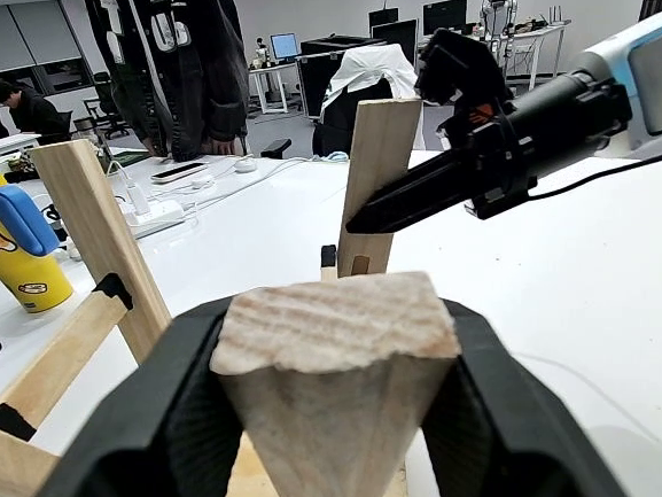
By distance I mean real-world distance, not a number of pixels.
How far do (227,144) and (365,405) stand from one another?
1.11 meters

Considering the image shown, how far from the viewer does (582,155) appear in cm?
19.4

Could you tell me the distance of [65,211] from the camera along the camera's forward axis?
21.8 cm

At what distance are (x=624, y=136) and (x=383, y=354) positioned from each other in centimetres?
20.8

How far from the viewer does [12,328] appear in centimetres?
43.2

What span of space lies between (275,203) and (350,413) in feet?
2.09

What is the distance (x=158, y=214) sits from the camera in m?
0.66

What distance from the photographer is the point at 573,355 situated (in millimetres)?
298

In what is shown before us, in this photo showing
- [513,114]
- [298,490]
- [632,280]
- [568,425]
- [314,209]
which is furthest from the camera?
[314,209]

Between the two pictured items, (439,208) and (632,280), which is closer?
(439,208)

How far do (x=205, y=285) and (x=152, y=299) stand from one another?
23.1 centimetres

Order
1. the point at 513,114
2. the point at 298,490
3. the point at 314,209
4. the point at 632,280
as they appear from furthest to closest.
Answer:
the point at 314,209
the point at 632,280
the point at 513,114
the point at 298,490

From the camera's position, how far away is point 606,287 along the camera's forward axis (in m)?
0.36

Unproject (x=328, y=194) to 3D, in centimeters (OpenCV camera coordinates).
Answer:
(-0.4, -10.3, 68.3)

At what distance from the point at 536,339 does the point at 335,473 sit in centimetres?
30.3

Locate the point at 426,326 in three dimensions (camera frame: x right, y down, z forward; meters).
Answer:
(0.018, 0.014, 0.063)

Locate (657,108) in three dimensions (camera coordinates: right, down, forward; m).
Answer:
(0.163, -0.070, 0.180)

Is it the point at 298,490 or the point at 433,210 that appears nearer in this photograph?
the point at 298,490

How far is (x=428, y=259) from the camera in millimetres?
448

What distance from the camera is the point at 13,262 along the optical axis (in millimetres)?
426

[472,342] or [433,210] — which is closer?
[472,342]

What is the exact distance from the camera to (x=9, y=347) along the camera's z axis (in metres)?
0.40

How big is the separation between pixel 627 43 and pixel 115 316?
0.32 m
